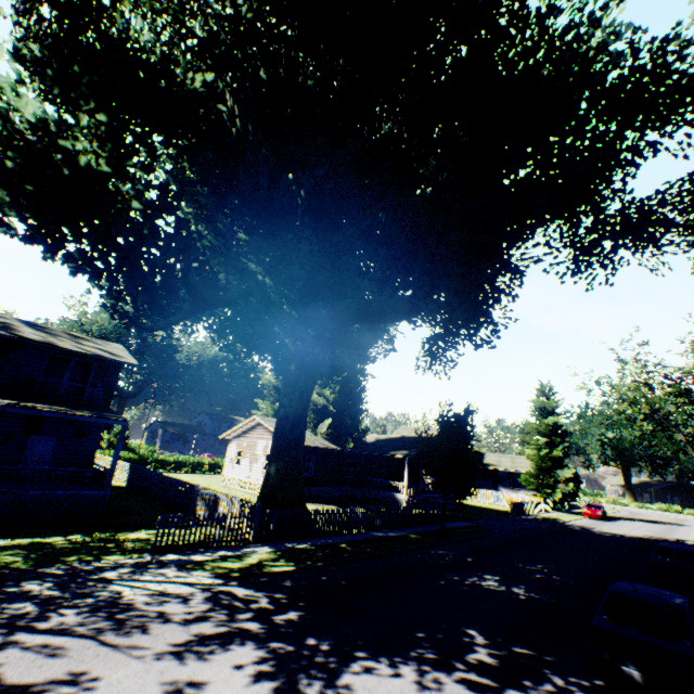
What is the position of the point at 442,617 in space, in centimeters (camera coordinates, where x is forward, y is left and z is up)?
(938, -259, -732)

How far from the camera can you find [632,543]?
2459 cm

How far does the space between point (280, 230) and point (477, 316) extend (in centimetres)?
1540

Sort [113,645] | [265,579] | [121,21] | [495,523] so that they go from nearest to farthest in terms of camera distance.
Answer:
[113,645], [265,579], [121,21], [495,523]

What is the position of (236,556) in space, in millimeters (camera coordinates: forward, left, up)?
(12352, 3918, -7469)

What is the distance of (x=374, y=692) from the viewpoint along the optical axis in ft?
19.9

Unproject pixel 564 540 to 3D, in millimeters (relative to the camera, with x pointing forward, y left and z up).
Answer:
(22938, -14372, -12795)

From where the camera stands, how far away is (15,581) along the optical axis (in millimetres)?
8766

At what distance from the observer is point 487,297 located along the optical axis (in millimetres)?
23719

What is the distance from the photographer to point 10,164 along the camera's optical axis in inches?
445

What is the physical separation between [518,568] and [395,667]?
35.8 feet

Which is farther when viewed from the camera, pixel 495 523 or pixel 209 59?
pixel 495 523

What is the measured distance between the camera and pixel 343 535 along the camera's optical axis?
688 inches

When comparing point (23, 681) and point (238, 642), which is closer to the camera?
point (23, 681)

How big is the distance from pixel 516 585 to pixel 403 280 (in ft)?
45.1

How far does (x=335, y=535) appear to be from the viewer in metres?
17.3

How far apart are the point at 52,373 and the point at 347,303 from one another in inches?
818

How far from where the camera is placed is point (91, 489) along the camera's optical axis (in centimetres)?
1728

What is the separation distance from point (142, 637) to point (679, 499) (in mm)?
102144

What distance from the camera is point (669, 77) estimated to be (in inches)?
523

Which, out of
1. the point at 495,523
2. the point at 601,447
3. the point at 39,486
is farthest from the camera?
the point at 601,447

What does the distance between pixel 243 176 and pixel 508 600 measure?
15918 mm

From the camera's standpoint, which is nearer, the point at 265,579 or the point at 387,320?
the point at 265,579
